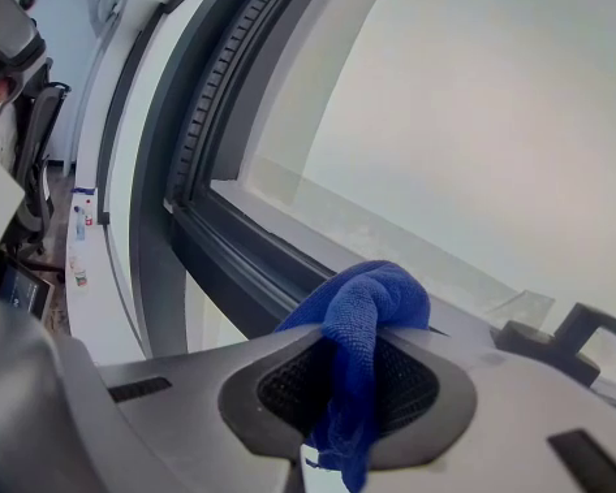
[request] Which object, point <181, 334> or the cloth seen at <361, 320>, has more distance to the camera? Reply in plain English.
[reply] Between point <181, 334> and the cloth seen at <361, 320>, the one lying at greater depth is point <181, 334>.
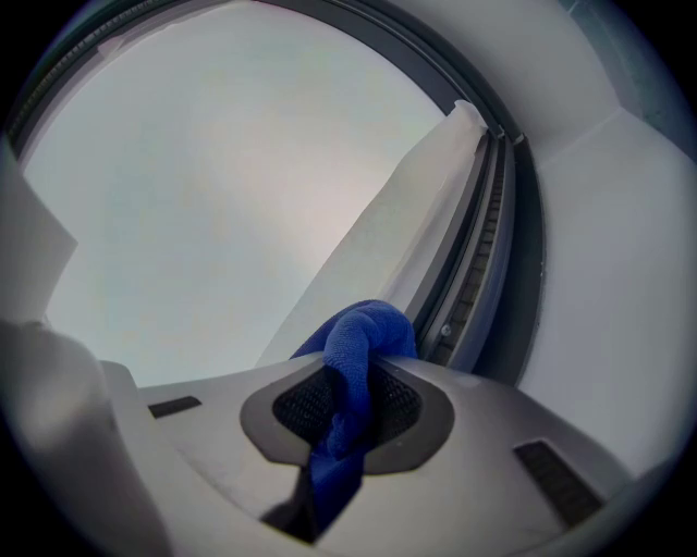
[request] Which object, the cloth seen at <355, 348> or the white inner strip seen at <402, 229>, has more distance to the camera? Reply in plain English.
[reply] Between the cloth seen at <355, 348> and the white inner strip seen at <402, 229>, the one lying at greater depth is the white inner strip.
